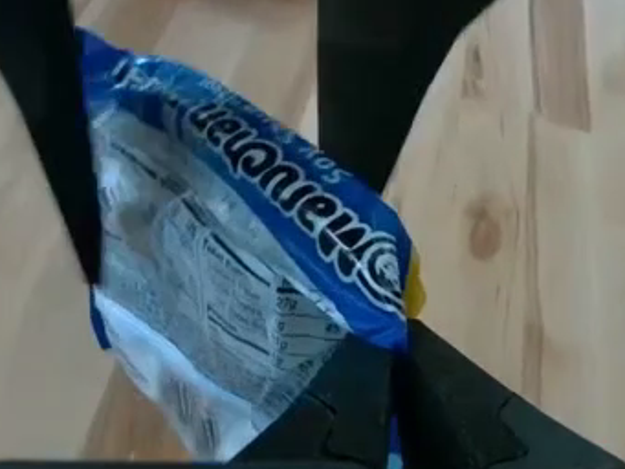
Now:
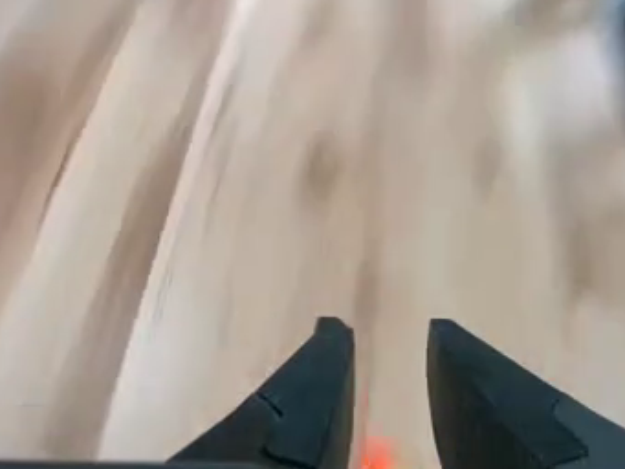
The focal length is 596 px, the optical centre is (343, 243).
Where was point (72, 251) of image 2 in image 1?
hidden
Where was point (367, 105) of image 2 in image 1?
[524, 154]
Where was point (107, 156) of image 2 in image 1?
hidden
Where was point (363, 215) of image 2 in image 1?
[527, 269]
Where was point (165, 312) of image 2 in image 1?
hidden
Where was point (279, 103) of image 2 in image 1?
[442, 161]
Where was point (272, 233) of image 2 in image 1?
[443, 293]
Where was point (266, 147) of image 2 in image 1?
[433, 207]
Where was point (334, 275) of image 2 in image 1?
[502, 332]
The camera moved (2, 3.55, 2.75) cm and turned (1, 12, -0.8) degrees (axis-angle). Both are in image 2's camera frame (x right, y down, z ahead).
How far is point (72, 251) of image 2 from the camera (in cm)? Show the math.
Match in image 1: hidden, so can't triangulate
Depth by eye: about 23.4 cm
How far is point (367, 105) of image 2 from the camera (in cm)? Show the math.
Match in image 1: (524, 154)
Lens distortion: small
Corrected for the turn = (524, 154) rotated by (-1, -12, 0.8) degrees = (395, 170)
Shift in y = 170 - 105 = 65 px
Pixels from centre = 170 - 243 = -73 px
Depth = (focal length * move down - pixels from centre * move ahead) / shift = (596 * 3.55 - (-73) * 2.75) / 65 = (2115.8 - (-200.75)) / 65 = 2316.55 / 65 = 35.6 cm
